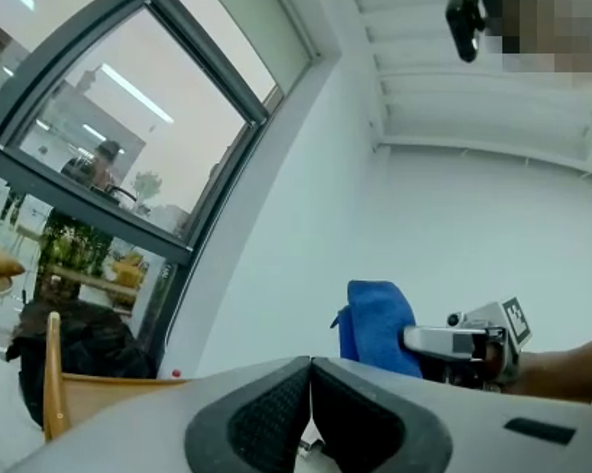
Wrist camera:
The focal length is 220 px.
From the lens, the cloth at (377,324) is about 20 centimeters away.
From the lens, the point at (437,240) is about 140 centimeters away.
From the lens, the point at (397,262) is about 146 centimeters away.
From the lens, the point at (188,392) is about 6 centimeters away.
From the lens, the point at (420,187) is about 163 centimeters away.
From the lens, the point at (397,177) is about 176 centimeters away.
